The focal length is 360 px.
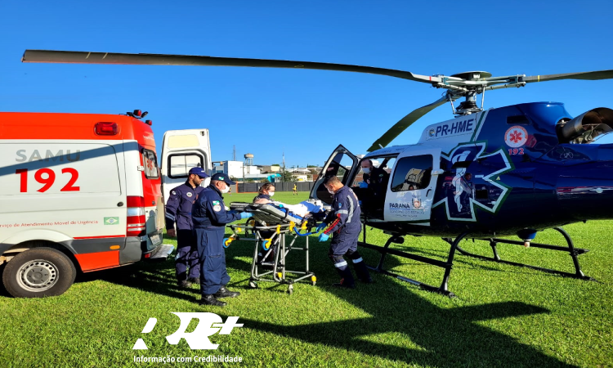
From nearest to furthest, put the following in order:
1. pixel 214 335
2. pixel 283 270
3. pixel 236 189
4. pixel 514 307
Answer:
pixel 214 335 → pixel 514 307 → pixel 283 270 → pixel 236 189

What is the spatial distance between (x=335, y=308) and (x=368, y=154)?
3.70 m

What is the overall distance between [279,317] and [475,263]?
482 cm

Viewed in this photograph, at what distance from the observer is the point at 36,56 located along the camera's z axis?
359cm

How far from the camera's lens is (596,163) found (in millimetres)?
4293

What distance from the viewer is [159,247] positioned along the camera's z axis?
257 inches

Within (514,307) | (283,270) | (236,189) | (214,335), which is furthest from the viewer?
(236,189)

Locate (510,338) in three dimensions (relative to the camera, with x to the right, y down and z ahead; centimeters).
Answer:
(217, 165, 382)

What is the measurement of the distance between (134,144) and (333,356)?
14.1 ft

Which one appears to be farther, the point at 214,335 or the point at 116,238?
the point at 116,238

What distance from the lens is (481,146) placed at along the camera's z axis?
210 inches

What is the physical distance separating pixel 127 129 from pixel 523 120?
5828mm

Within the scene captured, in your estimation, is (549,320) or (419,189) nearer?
(549,320)

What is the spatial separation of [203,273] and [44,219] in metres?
2.51

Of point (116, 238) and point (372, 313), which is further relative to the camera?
point (116, 238)

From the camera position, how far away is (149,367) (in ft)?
10.9

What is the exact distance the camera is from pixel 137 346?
370 cm

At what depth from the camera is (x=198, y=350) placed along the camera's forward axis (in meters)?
3.66

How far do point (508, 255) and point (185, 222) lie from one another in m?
6.98

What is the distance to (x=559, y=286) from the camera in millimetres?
5652

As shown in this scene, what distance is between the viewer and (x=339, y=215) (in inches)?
221

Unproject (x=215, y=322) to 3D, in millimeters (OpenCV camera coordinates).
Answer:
(-1091, 1659, 4301)

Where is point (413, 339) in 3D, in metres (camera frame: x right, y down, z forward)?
(1.13, 1.65, 3.79)
